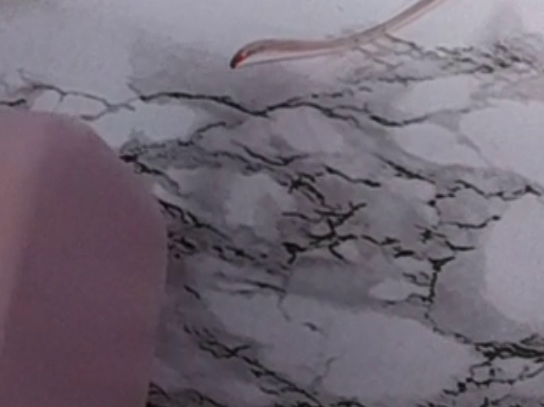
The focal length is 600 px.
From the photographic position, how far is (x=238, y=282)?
0.161 metres

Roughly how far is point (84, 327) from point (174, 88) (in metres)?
0.095

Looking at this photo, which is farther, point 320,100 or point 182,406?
point 320,100

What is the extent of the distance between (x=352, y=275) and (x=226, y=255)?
0.035 meters

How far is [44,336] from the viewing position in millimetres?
84

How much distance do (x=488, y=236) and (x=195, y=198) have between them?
0.086 m

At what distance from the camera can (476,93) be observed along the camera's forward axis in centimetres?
18.3

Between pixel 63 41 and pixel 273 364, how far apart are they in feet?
0.385

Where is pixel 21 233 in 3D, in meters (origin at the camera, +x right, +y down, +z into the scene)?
(-0.034, 0.004, 0.077)

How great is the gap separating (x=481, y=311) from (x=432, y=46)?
8.5 cm

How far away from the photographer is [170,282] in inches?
6.29

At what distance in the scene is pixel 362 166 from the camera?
173 millimetres

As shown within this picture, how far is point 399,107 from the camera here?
0.179 metres

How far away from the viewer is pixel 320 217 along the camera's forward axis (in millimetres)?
168

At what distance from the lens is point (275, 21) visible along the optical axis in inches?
7.28

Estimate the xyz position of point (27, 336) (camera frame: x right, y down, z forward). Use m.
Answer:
(-0.034, 0.018, 0.079)

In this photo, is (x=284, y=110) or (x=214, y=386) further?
(x=284, y=110)

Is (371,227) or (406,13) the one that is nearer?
(371,227)

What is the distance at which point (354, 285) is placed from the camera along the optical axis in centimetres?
16.3

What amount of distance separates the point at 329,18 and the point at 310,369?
10.8 centimetres

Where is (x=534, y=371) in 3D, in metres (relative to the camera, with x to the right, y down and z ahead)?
(0.077, 0.047, 0.159)
